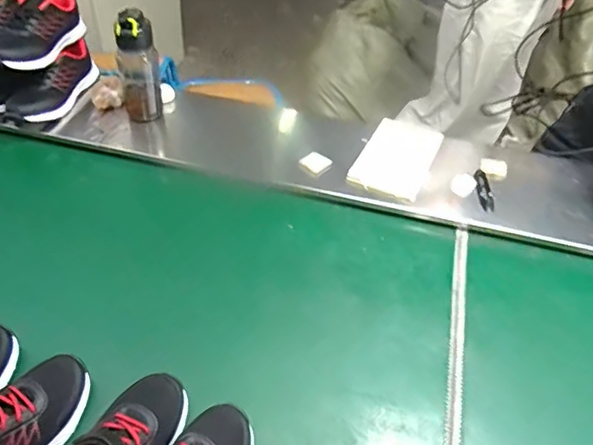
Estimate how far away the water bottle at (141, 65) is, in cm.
97.7
